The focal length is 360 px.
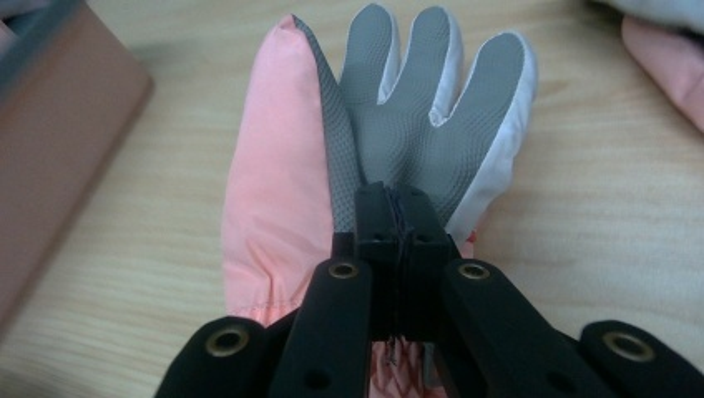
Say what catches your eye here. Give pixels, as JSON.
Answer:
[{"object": "grey palm", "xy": [415, 108]}]

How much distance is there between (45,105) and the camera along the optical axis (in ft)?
0.751

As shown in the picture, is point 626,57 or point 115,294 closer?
point 626,57

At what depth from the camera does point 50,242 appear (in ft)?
0.776

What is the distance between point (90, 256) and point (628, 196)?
292 mm

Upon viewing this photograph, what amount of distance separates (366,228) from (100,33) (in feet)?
0.938

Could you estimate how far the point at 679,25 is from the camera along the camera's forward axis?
139 mm

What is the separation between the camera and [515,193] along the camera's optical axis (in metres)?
0.159

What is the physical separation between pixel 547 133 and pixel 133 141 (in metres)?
0.282

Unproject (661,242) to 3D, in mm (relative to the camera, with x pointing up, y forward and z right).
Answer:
(-16, 131, 114)

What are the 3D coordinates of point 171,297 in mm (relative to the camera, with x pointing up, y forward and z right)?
(-53, 191, -96)

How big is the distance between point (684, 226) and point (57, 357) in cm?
30.1

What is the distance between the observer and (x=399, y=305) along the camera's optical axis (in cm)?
8.1

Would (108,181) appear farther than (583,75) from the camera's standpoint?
Yes

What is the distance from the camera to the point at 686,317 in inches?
4.68

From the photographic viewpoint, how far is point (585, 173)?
15.3 cm

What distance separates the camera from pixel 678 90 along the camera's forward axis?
0.475ft

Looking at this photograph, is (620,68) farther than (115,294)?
No
